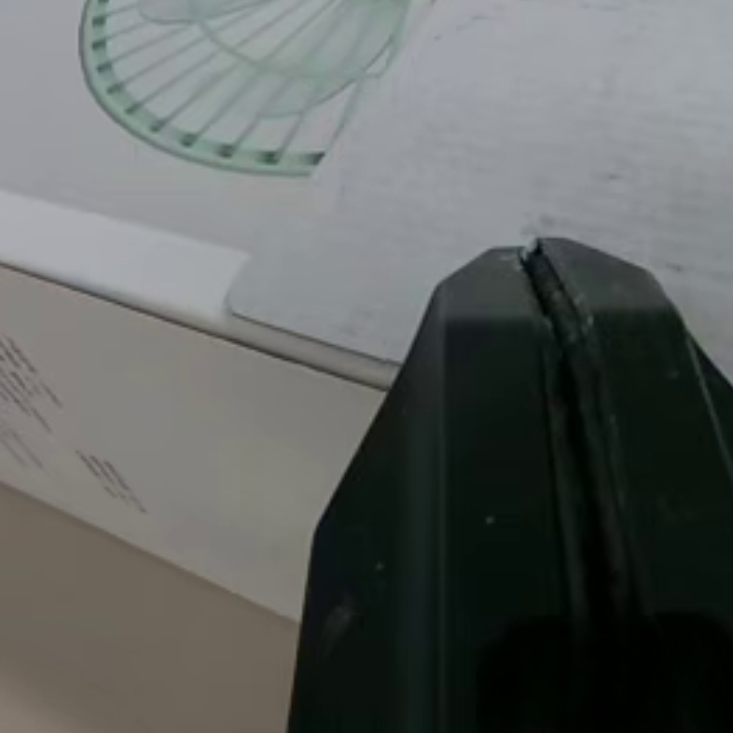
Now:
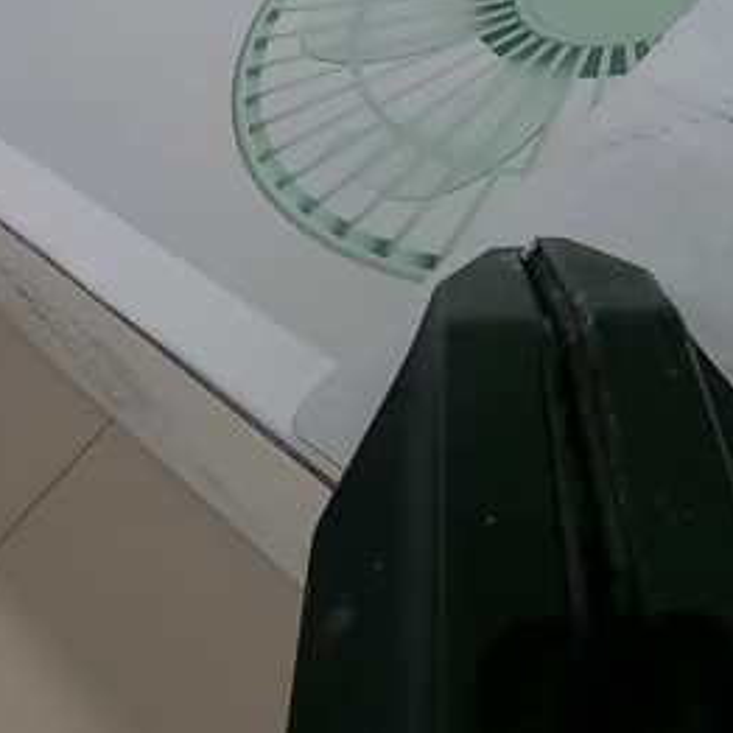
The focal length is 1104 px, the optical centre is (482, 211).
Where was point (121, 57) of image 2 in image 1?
out of view
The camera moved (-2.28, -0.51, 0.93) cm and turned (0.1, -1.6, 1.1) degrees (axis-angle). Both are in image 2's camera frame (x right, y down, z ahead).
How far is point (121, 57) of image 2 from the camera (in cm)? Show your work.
Same point in image 1: out of view, so can't triangulate
Depth ≈ 17.0 cm
